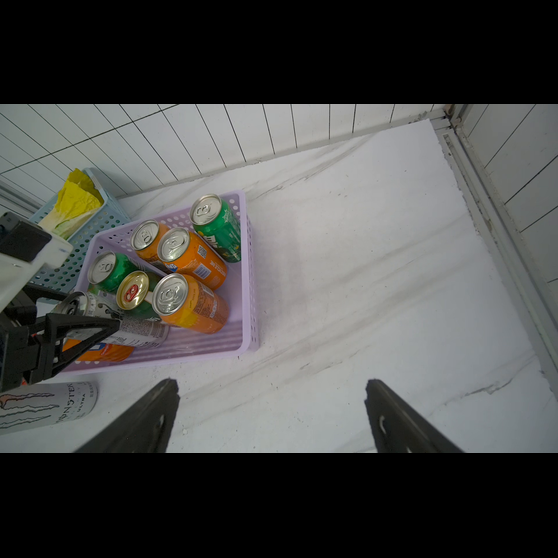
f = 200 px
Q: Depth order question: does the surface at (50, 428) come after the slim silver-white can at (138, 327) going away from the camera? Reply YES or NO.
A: YES
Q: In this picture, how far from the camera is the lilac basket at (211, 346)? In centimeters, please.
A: 33.9 centimetres
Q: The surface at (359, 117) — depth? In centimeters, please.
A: 42.9 centimetres
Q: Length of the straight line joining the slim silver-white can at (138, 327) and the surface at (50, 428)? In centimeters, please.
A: 27.9 centimetres
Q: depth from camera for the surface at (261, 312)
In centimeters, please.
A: 33.8 centimetres
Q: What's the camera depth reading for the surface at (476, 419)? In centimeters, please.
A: 22.5 centimetres
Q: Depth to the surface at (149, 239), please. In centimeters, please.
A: 30.9 centimetres
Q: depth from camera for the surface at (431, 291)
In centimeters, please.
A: 28.3 centimetres
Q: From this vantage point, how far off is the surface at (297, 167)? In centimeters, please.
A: 44.1 centimetres
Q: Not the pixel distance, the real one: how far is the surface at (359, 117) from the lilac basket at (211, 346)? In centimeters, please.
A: 53.8 centimetres
